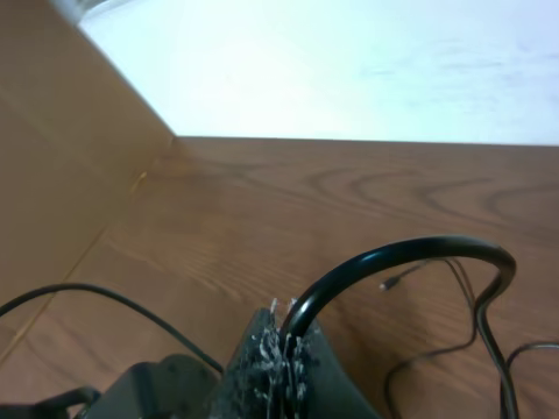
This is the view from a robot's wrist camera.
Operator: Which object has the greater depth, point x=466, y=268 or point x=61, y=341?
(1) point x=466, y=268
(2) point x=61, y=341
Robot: (2) point x=61, y=341
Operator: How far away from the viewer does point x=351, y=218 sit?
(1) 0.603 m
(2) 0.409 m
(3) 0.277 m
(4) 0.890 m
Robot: (1) 0.603 m
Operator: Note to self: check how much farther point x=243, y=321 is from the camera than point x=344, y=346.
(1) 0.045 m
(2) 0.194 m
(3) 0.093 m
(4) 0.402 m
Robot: (3) 0.093 m
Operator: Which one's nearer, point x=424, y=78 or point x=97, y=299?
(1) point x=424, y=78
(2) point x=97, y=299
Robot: (1) point x=424, y=78
